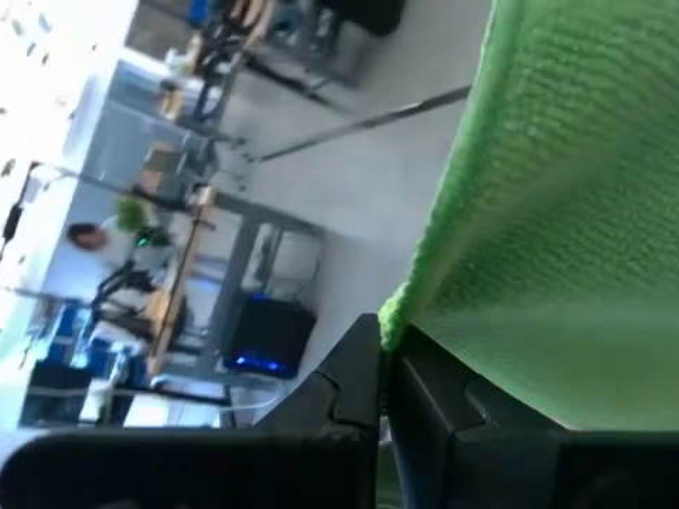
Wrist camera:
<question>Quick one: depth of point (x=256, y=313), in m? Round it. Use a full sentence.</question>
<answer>The picture puts point (x=256, y=313) at a depth of 2.7 m.</answer>
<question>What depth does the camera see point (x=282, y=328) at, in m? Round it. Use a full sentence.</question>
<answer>The range from the camera to point (x=282, y=328) is 2.8 m.</answer>
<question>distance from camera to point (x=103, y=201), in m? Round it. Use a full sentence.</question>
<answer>Looking through the camera, point (x=103, y=201) is about 3.3 m away.</answer>
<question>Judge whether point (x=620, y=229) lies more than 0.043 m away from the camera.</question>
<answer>Yes.</answer>
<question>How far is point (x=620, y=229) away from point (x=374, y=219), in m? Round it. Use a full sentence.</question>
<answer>The real-world distance between point (x=620, y=229) and point (x=374, y=219) is approximately 2.4 m.</answer>
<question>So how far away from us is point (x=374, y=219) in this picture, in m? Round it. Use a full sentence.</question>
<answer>The range from the camera to point (x=374, y=219) is 2.5 m.</answer>
